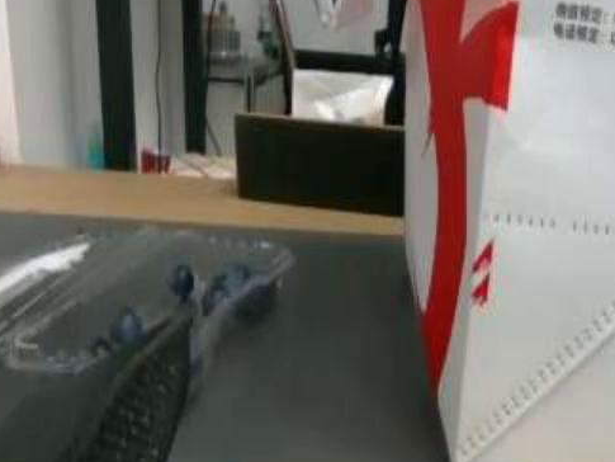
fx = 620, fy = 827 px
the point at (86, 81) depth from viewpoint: 110.4 cm
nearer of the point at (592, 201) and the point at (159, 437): the point at (159, 437)
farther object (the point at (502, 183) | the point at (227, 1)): the point at (227, 1)
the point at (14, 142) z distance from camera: 90.9 cm
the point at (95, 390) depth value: 9.5 cm
